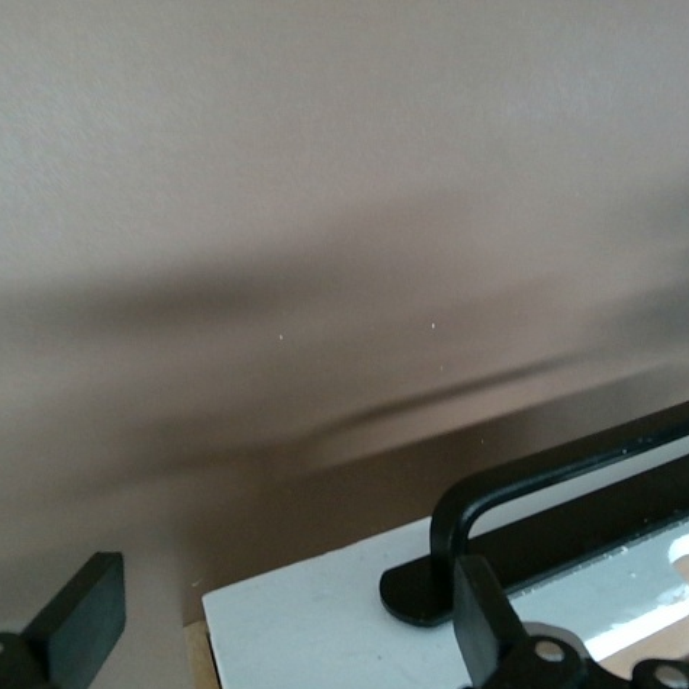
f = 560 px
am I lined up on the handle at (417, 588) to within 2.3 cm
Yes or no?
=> no
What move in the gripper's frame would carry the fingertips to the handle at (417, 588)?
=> 4.2 cm right, then 2.3 cm down, then 3.1 cm forward
